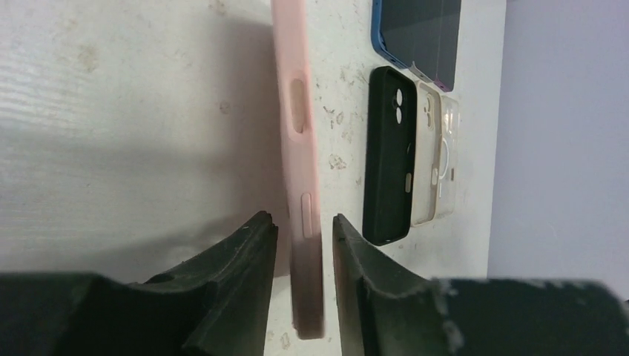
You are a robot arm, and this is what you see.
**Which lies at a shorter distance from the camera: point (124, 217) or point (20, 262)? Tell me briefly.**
Looks like point (20, 262).

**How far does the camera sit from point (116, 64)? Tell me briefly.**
Maybe 117 millimeters.

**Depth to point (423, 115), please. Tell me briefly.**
Estimated at 354 millimeters.

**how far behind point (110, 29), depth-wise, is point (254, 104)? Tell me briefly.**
Point (254, 104) is farther by 55 millimeters.

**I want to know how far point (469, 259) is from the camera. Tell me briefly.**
Point (469, 259) sits about 585 millimeters away.

